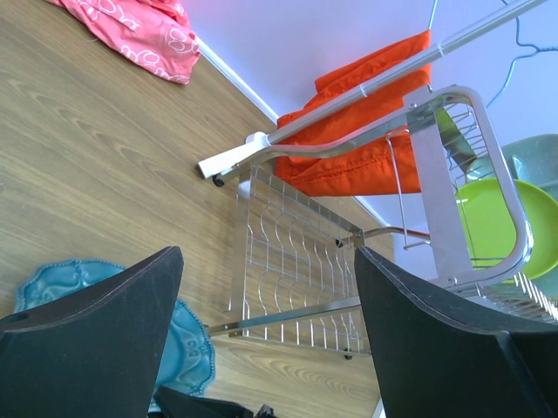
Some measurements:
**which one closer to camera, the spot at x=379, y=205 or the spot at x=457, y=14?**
The spot at x=457, y=14

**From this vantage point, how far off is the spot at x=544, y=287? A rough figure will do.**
Approx. 416 mm

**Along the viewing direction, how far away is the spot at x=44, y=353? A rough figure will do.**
Approx. 65 mm

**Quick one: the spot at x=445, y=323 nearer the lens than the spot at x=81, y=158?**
Yes

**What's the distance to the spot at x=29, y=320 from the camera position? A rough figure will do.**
Approx. 73 mm

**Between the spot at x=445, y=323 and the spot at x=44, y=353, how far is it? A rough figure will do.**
Approx. 80 mm

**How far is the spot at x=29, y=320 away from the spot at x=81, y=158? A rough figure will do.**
Approx. 431 mm

